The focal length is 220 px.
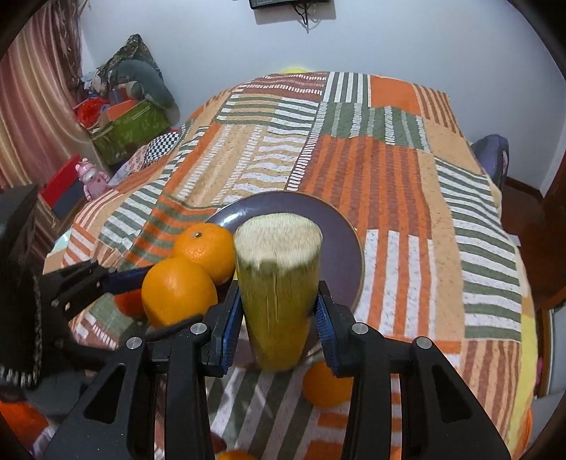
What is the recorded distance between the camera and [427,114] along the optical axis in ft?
1.077

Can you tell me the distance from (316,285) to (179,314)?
101mm

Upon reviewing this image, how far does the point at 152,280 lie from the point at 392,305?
196 mm

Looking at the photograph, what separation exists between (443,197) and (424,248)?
10.7 cm

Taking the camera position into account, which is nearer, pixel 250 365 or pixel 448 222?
pixel 250 365

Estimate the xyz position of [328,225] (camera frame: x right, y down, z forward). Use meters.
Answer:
(0.052, -0.010, 0.215)

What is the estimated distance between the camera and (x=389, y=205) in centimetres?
23.4

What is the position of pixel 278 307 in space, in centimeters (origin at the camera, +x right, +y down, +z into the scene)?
(0.1, 3.2, 9.1)

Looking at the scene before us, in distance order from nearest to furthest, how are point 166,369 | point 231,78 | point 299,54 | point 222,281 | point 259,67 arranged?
point 166,369
point 222,281
point 299,54
point 259,67
point 231,78

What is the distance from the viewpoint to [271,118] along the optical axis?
0.372 m

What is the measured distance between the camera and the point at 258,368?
0.496ft

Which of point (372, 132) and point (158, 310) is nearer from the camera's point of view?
point (158, 310)

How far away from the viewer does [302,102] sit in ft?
1.265

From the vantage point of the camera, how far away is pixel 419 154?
0.914 ft

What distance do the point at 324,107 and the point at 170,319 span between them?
435mm

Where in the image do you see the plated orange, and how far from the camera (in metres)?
(203,247), 0.185 metres

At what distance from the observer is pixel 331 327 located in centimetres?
7.9

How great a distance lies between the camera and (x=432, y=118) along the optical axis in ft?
1.064
